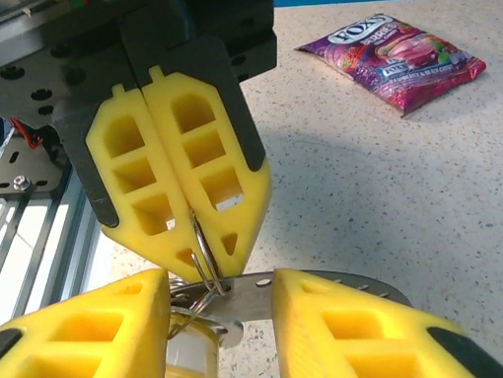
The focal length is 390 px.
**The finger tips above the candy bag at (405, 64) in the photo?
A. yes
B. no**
B. no

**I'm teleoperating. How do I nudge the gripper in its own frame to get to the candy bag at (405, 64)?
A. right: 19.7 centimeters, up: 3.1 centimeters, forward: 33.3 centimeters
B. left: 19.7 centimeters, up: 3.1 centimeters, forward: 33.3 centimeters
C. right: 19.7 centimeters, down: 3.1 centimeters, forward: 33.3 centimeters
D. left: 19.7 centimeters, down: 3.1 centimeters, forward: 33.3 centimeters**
C. right: 19.7 centimeters, down: 3.1 centimeters, forward: 33.3 centimeters

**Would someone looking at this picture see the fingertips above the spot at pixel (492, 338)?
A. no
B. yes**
B. yes

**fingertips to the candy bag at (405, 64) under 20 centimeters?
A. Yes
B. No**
B. No

